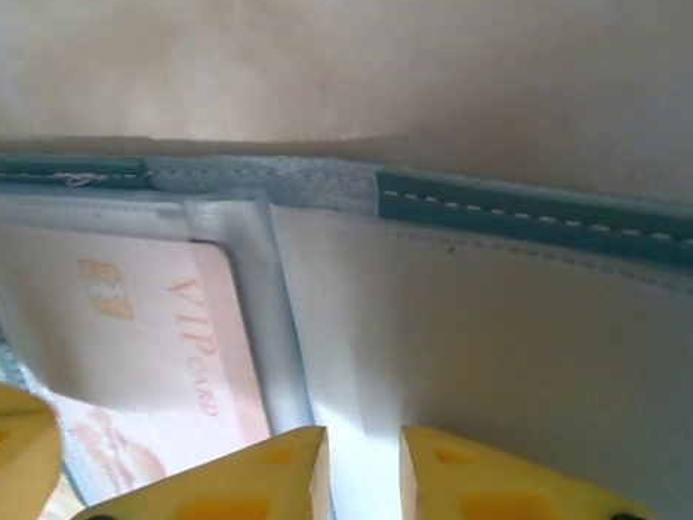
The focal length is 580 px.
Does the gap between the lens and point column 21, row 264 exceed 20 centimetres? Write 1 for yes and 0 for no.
0
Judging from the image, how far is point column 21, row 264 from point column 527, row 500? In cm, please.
It's about 10.0 centimetres.
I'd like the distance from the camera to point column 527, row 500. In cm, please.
About 7.1 centimetres.
